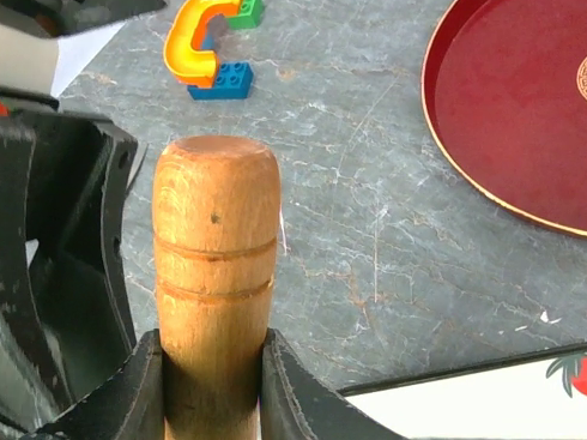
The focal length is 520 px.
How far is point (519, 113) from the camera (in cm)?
41.5
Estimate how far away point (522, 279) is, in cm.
37.5
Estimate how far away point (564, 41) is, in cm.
42.2
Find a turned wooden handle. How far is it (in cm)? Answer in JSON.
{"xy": [218, 172], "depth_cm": 10.5}
